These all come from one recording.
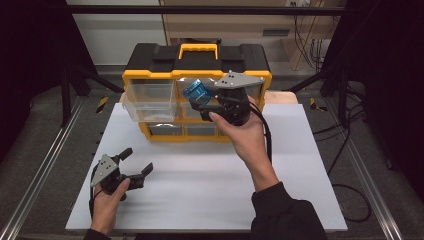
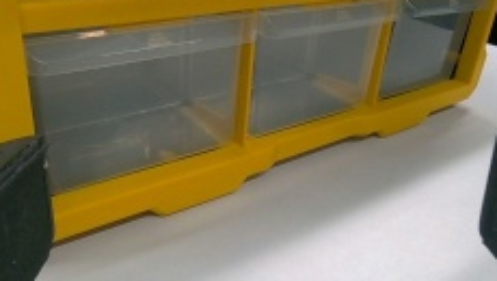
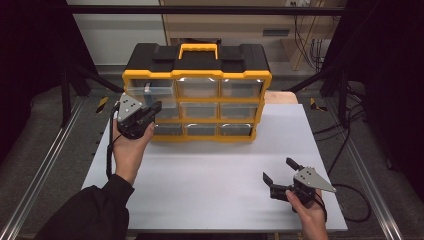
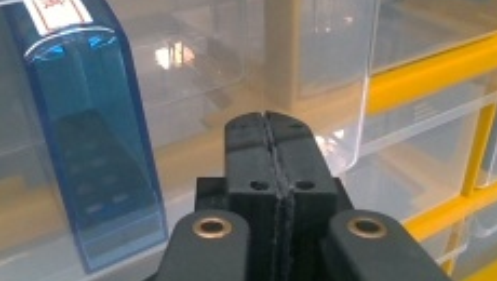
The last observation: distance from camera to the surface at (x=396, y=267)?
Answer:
about 7 cm
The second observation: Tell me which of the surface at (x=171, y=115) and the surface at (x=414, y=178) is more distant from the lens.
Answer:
the surface at (x=414, y=178)
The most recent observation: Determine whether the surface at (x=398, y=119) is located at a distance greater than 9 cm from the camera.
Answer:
yes
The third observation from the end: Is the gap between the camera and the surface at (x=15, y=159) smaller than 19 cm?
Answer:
yes
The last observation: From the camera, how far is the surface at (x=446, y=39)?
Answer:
about 21 cm
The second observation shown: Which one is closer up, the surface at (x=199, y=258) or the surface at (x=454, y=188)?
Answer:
the surface at (x=199, y=258)
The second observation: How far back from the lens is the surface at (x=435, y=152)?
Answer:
about 36 cm
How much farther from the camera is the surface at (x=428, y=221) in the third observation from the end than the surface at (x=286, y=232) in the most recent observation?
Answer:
20 cm
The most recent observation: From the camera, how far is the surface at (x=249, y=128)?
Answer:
about 12 cm
